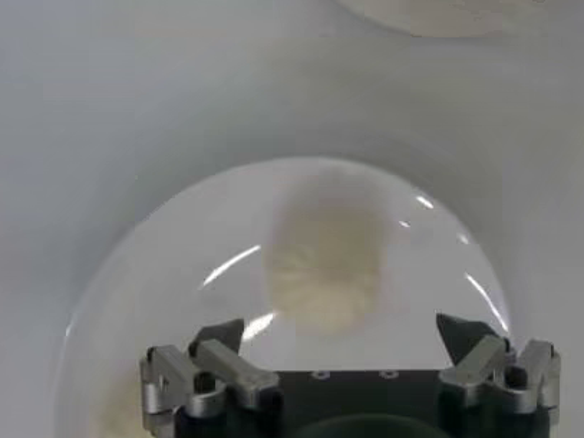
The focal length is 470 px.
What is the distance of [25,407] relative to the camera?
0.301m

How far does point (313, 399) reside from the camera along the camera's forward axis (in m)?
0.153

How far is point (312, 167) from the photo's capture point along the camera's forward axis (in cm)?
30.6

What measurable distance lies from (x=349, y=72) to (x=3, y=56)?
0.715 feet

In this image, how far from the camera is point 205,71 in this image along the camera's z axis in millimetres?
315

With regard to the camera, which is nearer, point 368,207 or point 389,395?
point 389,395

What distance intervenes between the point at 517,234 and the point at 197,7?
11.27 inches

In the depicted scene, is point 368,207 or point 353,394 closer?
point 353,394

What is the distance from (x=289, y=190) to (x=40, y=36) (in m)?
0.178

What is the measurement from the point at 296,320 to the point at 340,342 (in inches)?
1.43

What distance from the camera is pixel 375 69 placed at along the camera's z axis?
0.336 m

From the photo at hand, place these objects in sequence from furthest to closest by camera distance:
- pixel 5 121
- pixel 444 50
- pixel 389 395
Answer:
pixel 444 50 → pixel 5 121 → pixel 389 395

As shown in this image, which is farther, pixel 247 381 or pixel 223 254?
pixel 223 254

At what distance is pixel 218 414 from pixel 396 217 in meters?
0.210

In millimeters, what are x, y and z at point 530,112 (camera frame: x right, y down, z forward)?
(188, -84, 360)

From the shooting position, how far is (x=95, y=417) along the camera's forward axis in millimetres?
297

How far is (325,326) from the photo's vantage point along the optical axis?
0.329 metres

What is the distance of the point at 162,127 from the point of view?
31.1cm

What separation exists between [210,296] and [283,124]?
0.125 metres

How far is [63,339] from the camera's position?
30.5 centimetres

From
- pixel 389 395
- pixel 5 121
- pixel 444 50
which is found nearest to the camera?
pixel 389 395

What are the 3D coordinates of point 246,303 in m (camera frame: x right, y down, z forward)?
(-0.030, 0.056, 0.318)

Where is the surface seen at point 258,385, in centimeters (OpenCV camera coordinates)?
(-1.0, 5.3, 15.2)
